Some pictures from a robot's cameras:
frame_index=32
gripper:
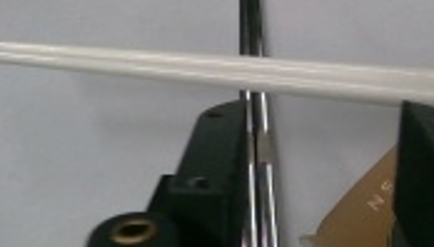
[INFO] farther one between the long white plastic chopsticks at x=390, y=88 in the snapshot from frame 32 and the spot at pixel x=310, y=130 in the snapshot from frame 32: The spot at pixel x=310, y=130 in the snapshot from frame 32.
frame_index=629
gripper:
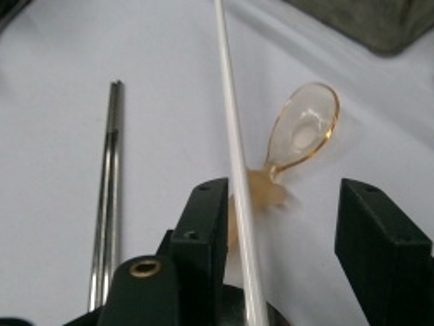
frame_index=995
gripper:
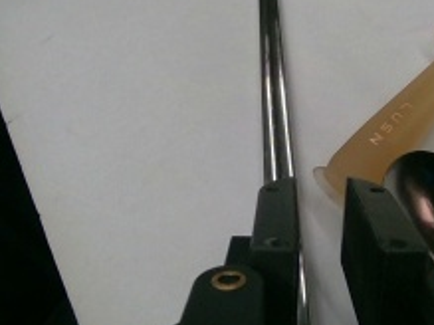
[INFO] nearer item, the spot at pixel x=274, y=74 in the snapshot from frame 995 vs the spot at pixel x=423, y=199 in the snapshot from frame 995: The spot at pixel x=423, y=199 in the snapshot from frame 995.
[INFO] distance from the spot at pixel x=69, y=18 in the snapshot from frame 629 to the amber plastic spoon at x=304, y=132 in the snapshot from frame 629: 21 centimetres.
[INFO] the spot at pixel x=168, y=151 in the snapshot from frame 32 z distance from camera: 18 centimetres.
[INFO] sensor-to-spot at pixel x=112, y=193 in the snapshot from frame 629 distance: 19 centimetres.
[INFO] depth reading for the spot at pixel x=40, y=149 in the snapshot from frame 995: 19 centimetres.
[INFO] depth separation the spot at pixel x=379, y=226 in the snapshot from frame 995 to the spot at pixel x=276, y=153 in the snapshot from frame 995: 8 centimetres.
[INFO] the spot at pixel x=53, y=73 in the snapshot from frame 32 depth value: 21 centimetres.
